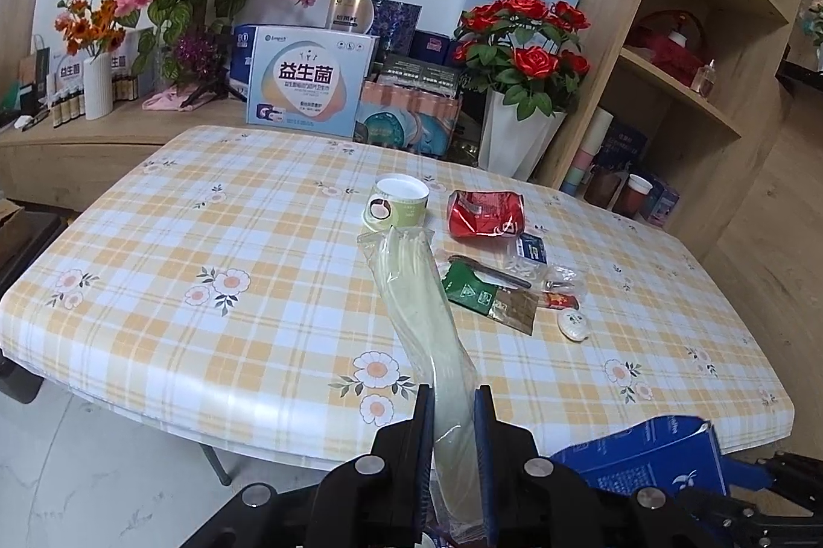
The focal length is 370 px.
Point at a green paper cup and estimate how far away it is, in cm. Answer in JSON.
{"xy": [396, 201], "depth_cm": 42.8}
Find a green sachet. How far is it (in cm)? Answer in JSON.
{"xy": [470, 290], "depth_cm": 39.3}
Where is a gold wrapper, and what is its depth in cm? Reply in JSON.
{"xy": [518, 308], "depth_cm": 40.0}
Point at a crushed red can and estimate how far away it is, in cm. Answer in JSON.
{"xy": [485, 213], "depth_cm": 48.5}
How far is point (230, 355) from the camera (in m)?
0.265
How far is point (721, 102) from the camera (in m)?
0.691
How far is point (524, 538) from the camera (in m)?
0.063
